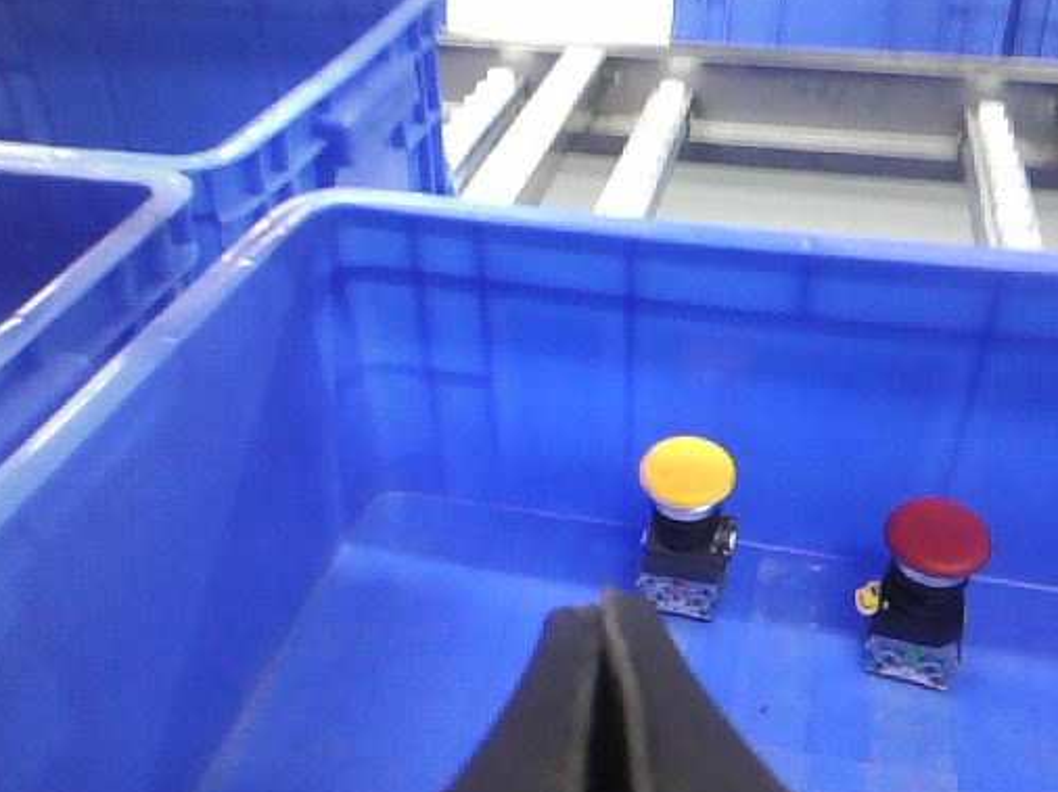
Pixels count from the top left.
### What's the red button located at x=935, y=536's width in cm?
about 3.5 cm

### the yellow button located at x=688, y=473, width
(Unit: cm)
about 3.6 cm

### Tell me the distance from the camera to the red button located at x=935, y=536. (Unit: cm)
about 36.7 cm

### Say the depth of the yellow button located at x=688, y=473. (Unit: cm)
about 39.0 cm

